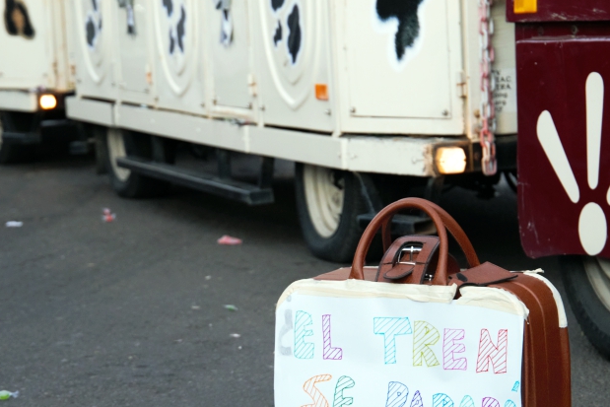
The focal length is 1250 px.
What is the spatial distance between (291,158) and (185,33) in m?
1.52

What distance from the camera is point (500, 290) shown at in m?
3.16

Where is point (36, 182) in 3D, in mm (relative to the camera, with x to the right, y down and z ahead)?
(-2253, -177, 10706)

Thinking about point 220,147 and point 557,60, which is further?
point 220,147

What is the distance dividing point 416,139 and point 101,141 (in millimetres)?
4576

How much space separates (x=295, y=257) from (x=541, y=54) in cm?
280

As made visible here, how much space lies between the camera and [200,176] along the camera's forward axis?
809 cm

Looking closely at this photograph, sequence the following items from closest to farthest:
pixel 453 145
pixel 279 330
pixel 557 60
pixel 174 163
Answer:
pixel 279 330 → pixel 557 60 → pixel 453 145 → pixel 174 163

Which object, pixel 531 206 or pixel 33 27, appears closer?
pixel 531 206

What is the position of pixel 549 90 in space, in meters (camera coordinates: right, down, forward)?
(0.90, -0.42, 4.56)

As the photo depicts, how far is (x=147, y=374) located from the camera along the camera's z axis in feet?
16.4

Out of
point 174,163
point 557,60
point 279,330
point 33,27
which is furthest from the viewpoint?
point 33,27

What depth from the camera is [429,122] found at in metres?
5.90

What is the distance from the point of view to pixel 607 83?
4.27 m

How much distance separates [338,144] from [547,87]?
6.16 feet

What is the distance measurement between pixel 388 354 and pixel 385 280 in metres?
0.20

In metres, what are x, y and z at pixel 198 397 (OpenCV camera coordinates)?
(-0.39, 0.71, 4.66)

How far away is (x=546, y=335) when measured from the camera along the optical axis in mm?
3224

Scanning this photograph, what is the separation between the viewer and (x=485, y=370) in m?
3.17

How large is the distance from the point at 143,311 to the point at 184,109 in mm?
2410

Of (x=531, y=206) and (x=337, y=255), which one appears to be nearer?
(x=531, y=206)

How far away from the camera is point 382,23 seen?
604 cm

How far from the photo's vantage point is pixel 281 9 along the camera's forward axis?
6.81m
